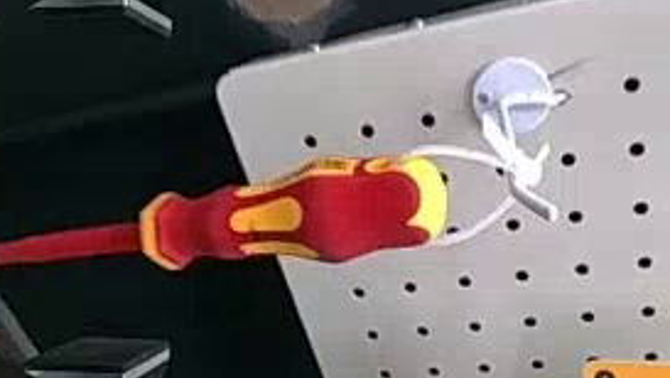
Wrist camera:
Depth reading at the red-and-yellow screwdriver at pixel <310, 214>?
6.2 inches

Point to the thin red shaft.
<52, 246>

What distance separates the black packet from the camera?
not in the image

Depth to pixel <658, 283>, please.
9.3 inches

hook visible?
yes

Which one is closer to the lens, pixel <60, 150> or pixel <573, 28>, in this image?
pixel <573, 28>

